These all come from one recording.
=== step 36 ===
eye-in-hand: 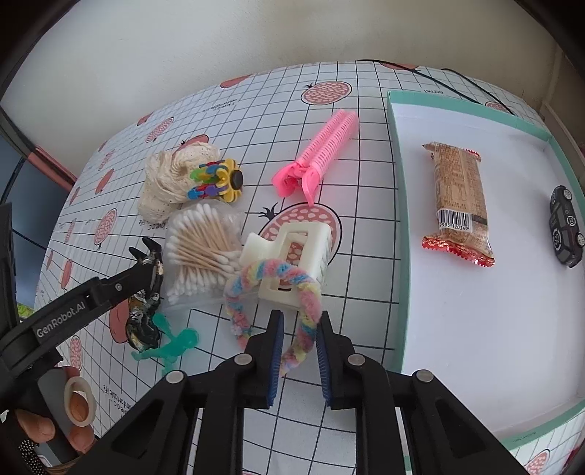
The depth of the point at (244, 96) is 0.28 m.
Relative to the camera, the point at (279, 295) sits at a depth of 0.12 m.
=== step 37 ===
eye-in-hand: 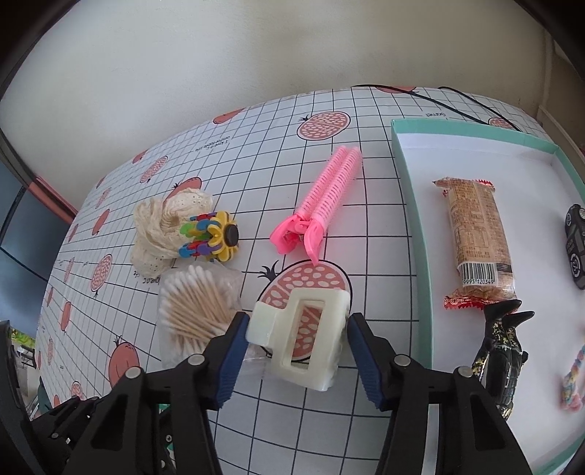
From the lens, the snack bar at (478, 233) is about 0.10 m away.
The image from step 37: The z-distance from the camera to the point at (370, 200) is 0.17 m.
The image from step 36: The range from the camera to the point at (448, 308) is 0.12 m.
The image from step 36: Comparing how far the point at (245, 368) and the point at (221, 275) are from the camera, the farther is the point at (221, 275).
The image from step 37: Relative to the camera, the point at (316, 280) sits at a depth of 0.15 m.
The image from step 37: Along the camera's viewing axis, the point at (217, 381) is 0.07 m out.
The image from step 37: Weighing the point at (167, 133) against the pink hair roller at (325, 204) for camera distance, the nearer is the pink hair roller at (325, 204).
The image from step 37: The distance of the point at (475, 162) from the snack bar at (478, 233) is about 0.11 m.
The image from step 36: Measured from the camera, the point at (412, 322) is 0.12 m away.
